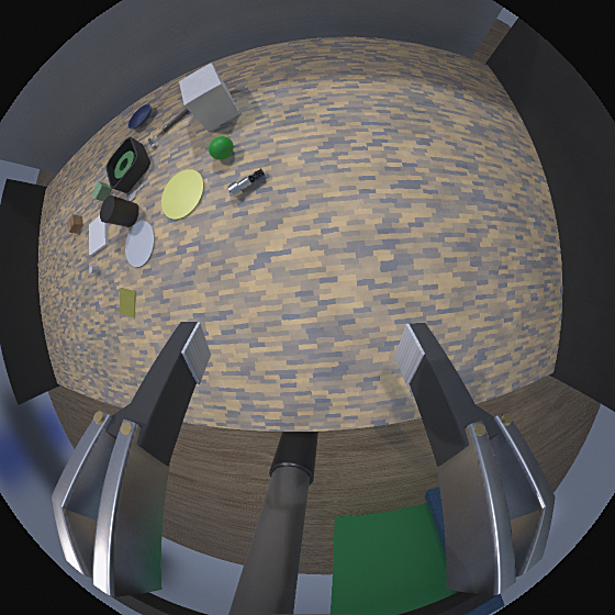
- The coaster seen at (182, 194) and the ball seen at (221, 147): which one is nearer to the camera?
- It looks like the ball is nearer.
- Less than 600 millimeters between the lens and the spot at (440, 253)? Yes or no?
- Yes
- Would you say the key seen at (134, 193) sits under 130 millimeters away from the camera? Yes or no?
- No
